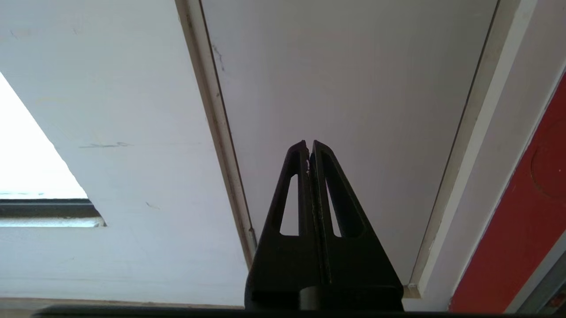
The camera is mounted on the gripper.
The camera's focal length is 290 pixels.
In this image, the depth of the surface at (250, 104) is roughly 0.62 m.
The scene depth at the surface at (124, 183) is 0.76 m.
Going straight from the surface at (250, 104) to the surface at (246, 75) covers 0.06 m.
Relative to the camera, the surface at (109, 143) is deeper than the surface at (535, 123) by 0.13 m.
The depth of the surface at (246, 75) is 0.59 m.
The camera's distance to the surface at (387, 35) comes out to 0.52 m.
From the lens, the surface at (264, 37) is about 0.54 m away.
